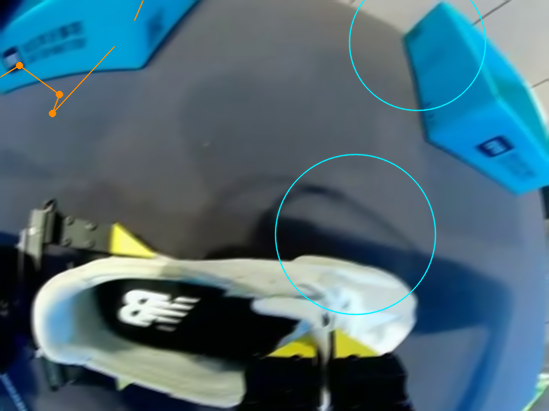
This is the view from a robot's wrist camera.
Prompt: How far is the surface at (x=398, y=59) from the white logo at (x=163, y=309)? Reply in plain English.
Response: Straight-line distance, the surface at (x=398, y=59) to the white logo at (x=163, y=309): 508 millimetres.

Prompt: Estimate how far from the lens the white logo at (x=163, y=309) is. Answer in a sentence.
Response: The scene depth at the white logo at (x=163, y=309) is 140 millimetres.

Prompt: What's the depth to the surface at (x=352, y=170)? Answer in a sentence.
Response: The range from the camera to the surface at (x=352, y=170) is 267 millimetres.

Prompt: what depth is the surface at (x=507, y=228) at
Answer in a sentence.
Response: In camera coordinates, the surface at (x=507, y=228) has a depth of 337 millimetres.

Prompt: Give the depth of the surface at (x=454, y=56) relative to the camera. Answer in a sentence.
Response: The camera is separated from the surface at (x=454, y=56) by 256 millimetres.

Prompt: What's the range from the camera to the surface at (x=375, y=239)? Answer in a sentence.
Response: Seen from the camera, the surface at (x=375, y=239) lies at a depth of 251 millimetres.

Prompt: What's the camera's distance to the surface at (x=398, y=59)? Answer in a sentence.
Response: From the lens, the surface at (x=398, y=59) is about 366 millimetres away.

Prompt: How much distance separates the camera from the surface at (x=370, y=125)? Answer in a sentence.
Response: The surface at (x=370, y=125) has a depth from the camera of 294 millimetres.

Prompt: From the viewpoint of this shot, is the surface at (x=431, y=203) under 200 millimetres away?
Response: no

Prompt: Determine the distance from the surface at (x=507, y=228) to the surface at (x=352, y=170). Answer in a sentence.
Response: A straight line from the surface at (x=507, y=228) to the surface at (x=352, y=170) would be 396 millimetres long.

